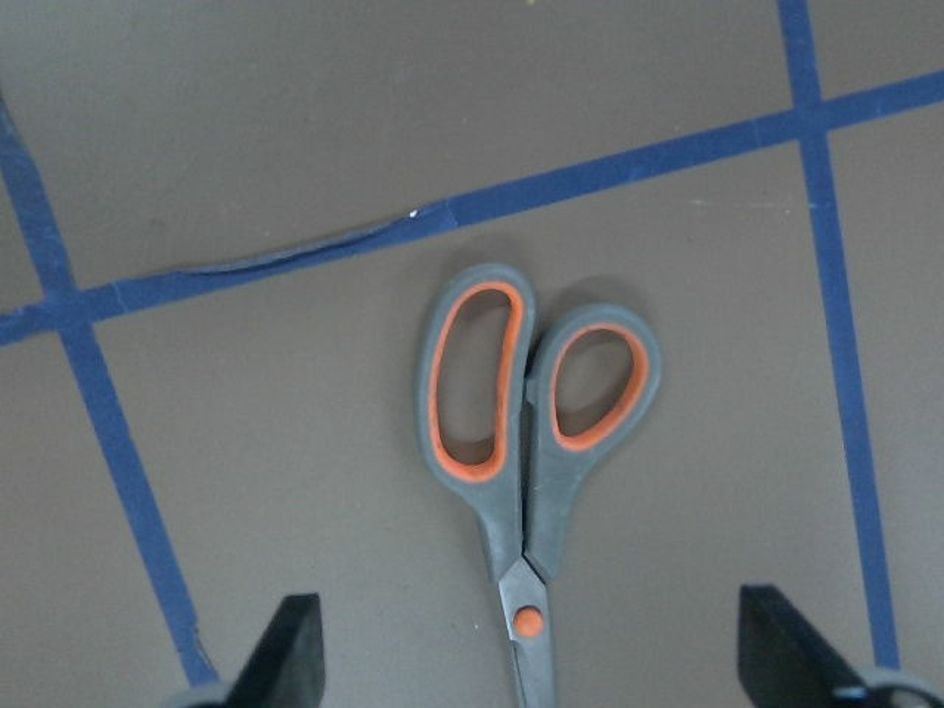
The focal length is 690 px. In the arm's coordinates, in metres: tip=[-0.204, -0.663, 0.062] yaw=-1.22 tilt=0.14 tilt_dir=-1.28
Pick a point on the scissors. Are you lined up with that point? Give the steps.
Scissors: pixel (522, 509)
Where the gripper would land: (487, 517)
Error right in the image ≈ 0.012 m
Error up in the image ≈ 0.000 m
Image right, in the arm's axes = (cos(yaw), sin(yaw)) = (cos(-1.22), sin(-1.22)) = (0.344, -0.939)
Image up, in the arm's axes = (-sin(yaw), cos(yaw)) = (0.939, 0.344)
Move = error right · image right + error up · image up = 0.012 · (0.344, -0.939) + 0.000 · (0.939, 0.344) = (0.004, -0.011) m
Goal = tip + move = (-0.204, -0.663) + (0.004, -0.011) = (-0.200, -0.674) m
Length of the move = √(0.004² + (-0.011)²) = 0.012 m
Lined up (within 0.02 m)? 0.012 < 0.02, so yes
